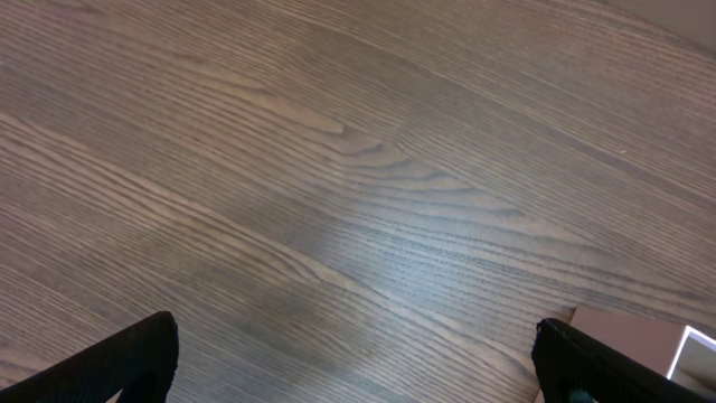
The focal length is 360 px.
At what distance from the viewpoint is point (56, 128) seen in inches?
12.50

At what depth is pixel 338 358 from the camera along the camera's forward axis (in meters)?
0.303

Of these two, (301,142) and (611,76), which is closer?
(301,142)

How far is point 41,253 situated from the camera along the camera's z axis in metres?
0.299

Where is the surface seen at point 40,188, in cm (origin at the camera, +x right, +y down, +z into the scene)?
(-27.3, -1.2, 30.8)

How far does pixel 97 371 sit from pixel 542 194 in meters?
0.357

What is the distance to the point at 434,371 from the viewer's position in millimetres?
308

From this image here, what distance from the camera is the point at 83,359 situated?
6.7 centimetres

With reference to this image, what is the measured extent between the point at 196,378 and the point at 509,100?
378mm

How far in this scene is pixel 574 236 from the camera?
339 millimetres

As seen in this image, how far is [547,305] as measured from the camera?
1.068 ft

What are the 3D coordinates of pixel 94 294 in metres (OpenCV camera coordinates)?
(-0.218, 0.076, 0.296)

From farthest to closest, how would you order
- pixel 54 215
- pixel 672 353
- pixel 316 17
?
pixel 316 17
pixel 54 215
pixel 672 353

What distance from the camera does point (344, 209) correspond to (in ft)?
1.069

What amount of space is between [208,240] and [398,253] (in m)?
0.165

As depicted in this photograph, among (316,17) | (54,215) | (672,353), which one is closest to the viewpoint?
(672,353)

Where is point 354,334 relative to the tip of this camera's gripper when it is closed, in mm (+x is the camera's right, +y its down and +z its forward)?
(-4, 77, 212)

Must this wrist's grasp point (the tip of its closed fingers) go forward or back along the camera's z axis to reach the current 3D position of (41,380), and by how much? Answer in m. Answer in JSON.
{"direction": "back", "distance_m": 0.035}

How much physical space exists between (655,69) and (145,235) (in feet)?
1.722

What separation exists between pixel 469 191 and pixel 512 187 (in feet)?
0.142

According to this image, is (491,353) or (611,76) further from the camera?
(611,76)

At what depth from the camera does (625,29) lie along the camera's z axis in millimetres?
384

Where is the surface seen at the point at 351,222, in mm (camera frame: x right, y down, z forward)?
(-7, 17, 324)

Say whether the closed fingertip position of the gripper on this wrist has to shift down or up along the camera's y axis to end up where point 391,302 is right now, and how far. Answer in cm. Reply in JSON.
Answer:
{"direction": "down", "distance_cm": 5.3}

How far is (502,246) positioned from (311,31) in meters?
0.274

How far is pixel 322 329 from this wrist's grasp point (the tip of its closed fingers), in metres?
0.225
